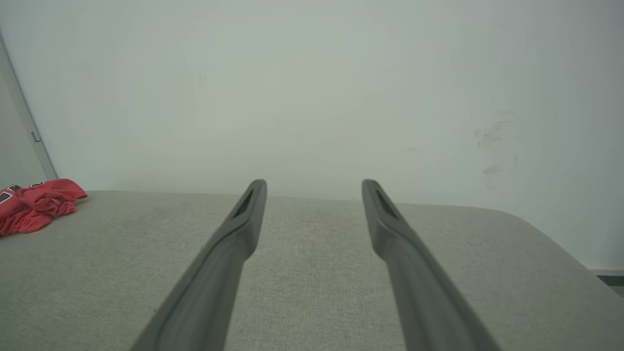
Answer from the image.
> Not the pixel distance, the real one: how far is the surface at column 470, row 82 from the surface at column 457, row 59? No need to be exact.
About 0.06 m apart.
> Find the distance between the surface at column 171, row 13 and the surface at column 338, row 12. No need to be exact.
Somewhere around 0.41 m.
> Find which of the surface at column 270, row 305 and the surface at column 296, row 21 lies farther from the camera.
I think the surface at column 296, row 21.
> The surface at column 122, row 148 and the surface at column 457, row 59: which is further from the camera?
I think the surface at column 122, row 148.
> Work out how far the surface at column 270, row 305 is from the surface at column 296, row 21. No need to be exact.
Somewhere around 0.58 m.
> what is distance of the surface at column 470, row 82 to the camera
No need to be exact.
The camera is 0.54 m from the surface at column 470, row 82.
